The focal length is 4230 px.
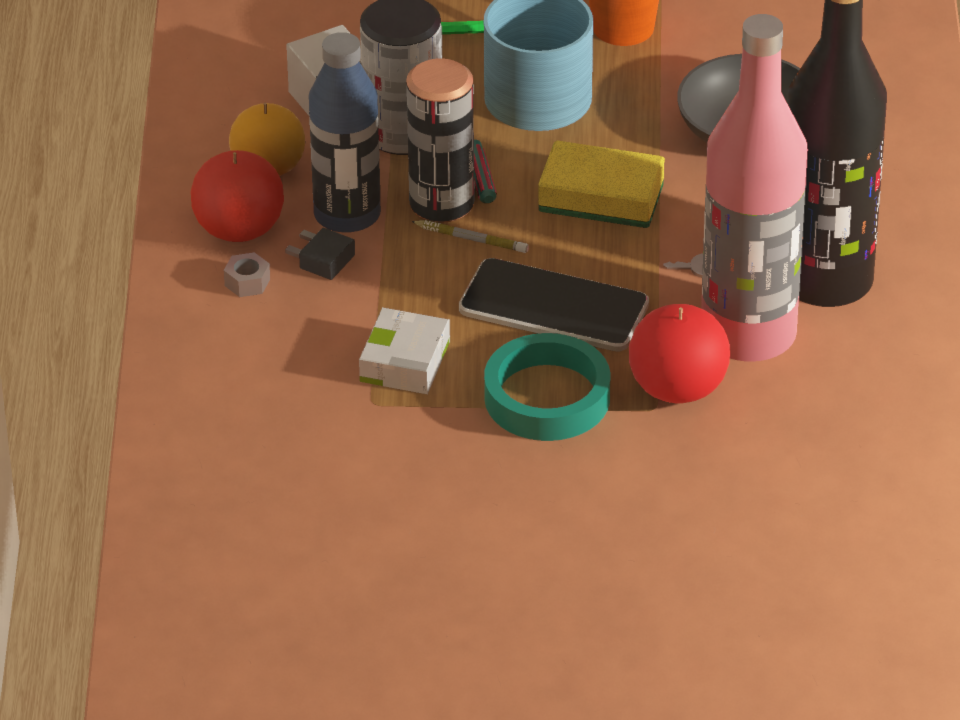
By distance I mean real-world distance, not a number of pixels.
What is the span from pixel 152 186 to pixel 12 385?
3.081 feet

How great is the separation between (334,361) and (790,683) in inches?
19.13

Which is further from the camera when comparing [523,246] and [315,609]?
[523,246]

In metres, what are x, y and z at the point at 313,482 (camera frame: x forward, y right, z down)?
(3.211, -0.126, 0.093)

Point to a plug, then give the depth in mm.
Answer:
[324,252], 3382 mm

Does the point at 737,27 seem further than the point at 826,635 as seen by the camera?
Yes

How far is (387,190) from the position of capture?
3467 millimetres

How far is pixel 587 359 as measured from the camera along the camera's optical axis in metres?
3.281

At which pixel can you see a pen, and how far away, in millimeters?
(473, 235), 3414 millimeters

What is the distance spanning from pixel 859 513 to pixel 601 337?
26.9 cm

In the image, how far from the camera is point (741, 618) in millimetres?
3101

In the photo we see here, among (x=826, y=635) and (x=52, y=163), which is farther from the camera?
(x=52, y=163)

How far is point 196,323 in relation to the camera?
10.982 feet

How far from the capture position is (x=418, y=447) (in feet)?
10.627

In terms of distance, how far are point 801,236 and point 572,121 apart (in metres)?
0.336

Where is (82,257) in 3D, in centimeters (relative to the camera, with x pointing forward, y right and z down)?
(452.2, -42.5, -11.0)

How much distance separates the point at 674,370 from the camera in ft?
10.584

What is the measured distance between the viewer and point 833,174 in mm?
3265

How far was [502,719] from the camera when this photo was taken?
3.028 m
